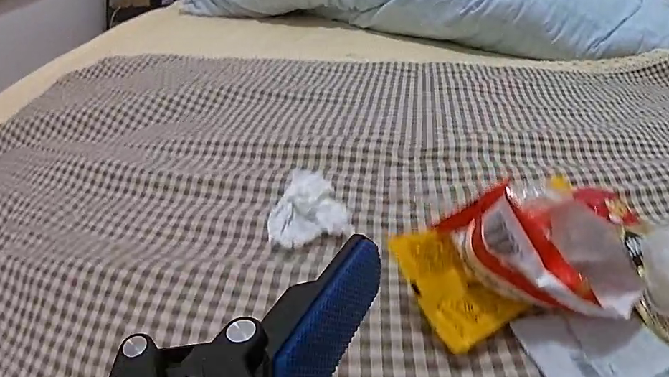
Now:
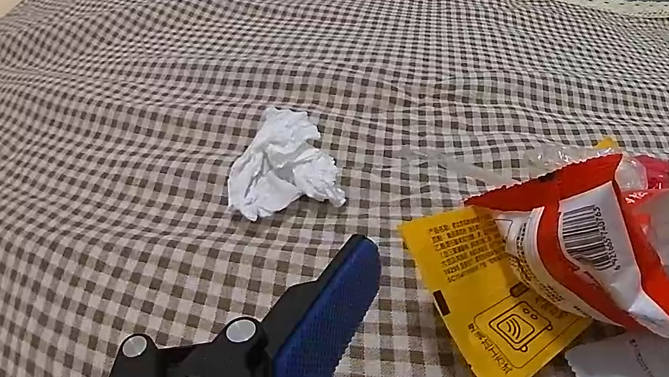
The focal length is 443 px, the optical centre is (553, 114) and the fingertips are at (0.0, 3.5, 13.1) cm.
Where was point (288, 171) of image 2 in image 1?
[312, 215]
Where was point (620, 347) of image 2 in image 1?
[554, 322]
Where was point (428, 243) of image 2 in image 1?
[408, 255]
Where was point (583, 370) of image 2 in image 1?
[524, 337]
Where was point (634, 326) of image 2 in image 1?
[566, 309]
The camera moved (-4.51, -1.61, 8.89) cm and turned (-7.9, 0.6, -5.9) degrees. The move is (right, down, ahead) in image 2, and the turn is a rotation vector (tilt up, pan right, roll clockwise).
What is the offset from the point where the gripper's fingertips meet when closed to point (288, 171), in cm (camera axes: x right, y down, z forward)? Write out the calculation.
Same point in image 1: (312, 215)
Lens distortion: too large to triangulate
Estimated depth: about 23.0 cm
Right of the camera: about -16.0 cm
Down from the camera: about 3.4 cm
From the fingertips = (right, down, depth) - fingertips = (-16.0, 3.4, 23.0) - (0.0, 3.5, 13.1) = (-16.0, -0.1, 9.9) cm
Would the fingertips close on that exact spot? no
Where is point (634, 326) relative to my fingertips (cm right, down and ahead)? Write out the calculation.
Same point in image 1: (566, 309)
Lens distortion: too large to triangulate
Estimated depth: about 17.0 cm
Right of the camera: about 3.4 cm
Down from the camera: about 9.0 cm
From the fingertips = (right, down, depth) - fingertips = (3.4, 9.0, 17.0) - (0.0, 3.5, 13.1) = (3.4, 5.5, 3.9) cm
Would the fingertips close on that exact spot? no
